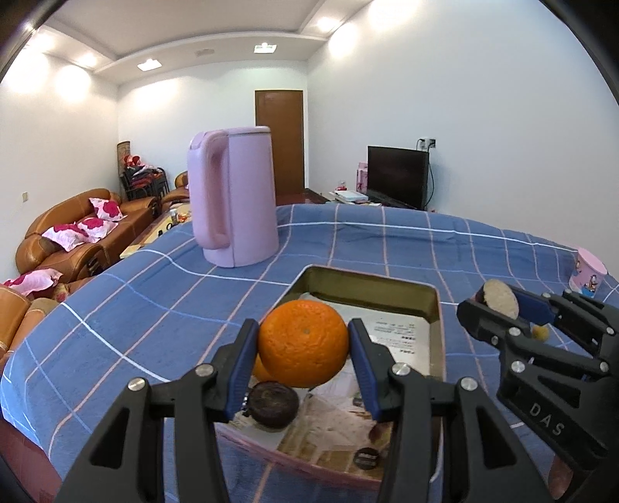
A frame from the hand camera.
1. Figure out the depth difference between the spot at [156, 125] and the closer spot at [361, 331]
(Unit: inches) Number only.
113.7
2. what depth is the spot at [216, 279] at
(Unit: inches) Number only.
13.0
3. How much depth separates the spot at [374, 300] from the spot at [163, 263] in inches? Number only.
2.8
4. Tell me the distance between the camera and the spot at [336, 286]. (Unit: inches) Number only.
10.7
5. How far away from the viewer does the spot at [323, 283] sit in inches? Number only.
11.0
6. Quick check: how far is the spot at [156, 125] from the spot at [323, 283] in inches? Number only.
175.1
